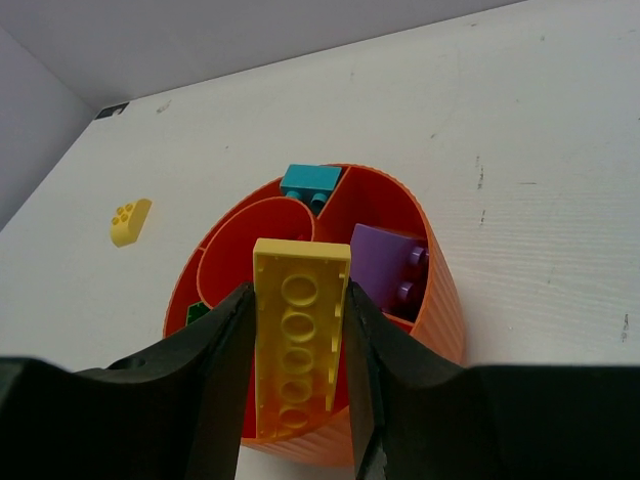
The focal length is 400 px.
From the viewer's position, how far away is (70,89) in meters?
0.851

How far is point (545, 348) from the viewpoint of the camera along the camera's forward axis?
211mm

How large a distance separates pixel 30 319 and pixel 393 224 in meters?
0.489

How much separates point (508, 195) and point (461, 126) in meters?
0.088

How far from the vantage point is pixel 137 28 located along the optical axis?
0.635 m

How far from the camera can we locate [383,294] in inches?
6.62

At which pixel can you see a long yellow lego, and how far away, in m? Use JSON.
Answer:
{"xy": [297, 334], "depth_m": 0.143}

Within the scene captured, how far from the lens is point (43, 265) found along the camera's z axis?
0.555 metres

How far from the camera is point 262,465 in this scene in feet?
0.801

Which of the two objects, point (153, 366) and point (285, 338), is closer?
point (153, 366)

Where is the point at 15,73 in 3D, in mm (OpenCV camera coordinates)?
(-592, -325, 775)

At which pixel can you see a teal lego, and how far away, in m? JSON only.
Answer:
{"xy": [309, 182], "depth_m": 0.222}

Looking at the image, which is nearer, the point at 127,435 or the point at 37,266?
the point at 127,435

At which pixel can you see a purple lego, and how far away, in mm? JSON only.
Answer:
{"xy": [384, 264], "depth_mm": 165}

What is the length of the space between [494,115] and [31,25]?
2.730ft

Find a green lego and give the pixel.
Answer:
(198, 313)

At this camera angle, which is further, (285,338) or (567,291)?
(567,291)

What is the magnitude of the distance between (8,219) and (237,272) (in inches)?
31.41

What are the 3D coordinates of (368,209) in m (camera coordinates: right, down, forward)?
(0.027, -0.017, 0.225)

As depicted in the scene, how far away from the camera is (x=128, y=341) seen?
0.373m

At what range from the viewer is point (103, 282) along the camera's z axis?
0.453 metres
